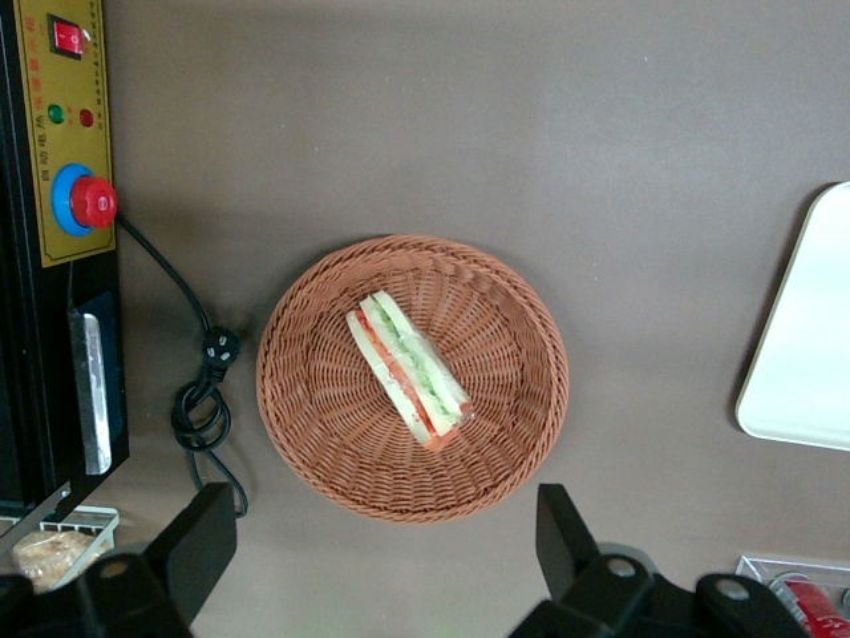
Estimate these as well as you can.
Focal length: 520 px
> In a straight line, is the sandwich more than 100 mm from where the gripper's fingertips are?
(A) No (B) Yes
B
> is the robot hand on the right or left of the basket @ (523, 432) in this shot?
(A) right (B) left
B
> Does a forward translation of 190 mm leave the gripper's fingertips short of the point level with the basket @ (523, 432)?
(A) Yes (B) No
A
